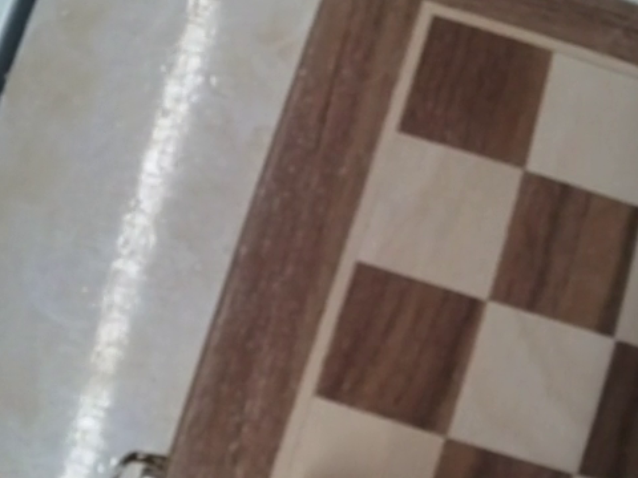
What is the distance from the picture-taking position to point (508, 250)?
146 millimetres

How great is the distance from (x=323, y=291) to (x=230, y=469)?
0.04 meters

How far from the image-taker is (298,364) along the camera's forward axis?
0.14m

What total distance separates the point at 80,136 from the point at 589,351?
5.53 inches

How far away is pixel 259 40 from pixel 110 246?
69mm

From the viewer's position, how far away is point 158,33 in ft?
0.60

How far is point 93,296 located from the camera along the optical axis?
0.564 ft

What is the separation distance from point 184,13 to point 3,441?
128mm

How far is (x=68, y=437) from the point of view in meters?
0.17

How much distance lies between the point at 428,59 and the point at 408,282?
0.05 meters

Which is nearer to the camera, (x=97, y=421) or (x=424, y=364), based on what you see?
(x=424, y=364)

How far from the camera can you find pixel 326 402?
0.466ft

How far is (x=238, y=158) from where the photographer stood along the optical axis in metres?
0.18

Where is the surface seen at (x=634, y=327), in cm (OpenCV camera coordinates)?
(7.0, 1.9, 14.2)

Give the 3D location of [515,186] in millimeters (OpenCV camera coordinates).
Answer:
(44, -12, 148)

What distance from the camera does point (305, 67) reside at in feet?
0.51

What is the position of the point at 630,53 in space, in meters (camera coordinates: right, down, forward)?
(0.075, -0.044, 0.152)

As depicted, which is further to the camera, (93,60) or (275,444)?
(93,60)

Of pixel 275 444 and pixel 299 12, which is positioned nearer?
pixel 275 444

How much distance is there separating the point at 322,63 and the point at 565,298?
0.08m

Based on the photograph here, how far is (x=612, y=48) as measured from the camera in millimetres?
152
